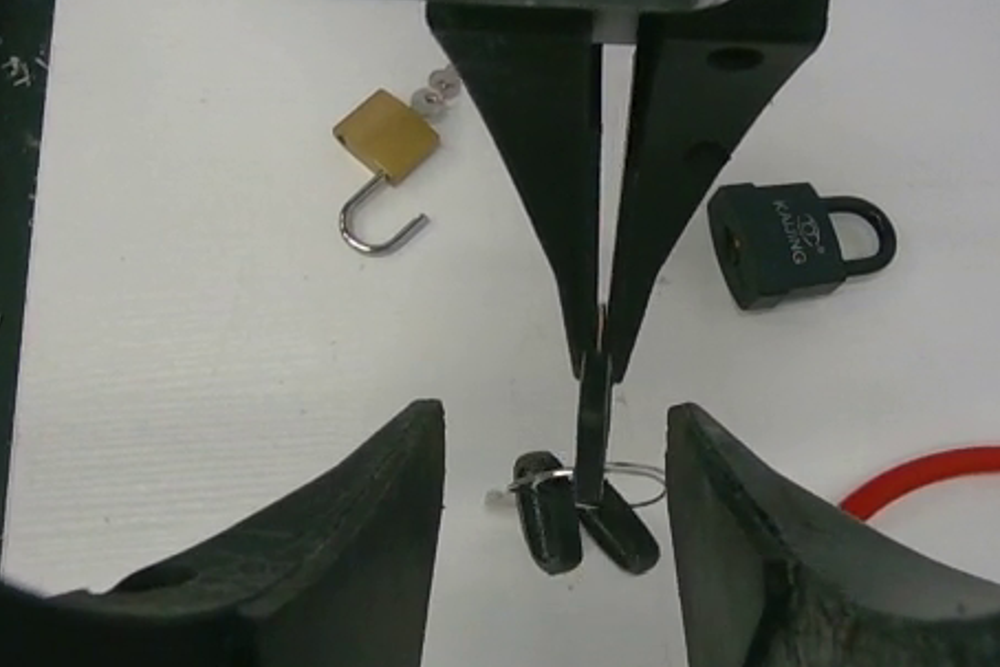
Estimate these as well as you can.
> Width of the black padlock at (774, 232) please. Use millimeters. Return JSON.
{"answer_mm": 52}
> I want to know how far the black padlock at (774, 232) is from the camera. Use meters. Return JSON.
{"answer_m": 0.382}
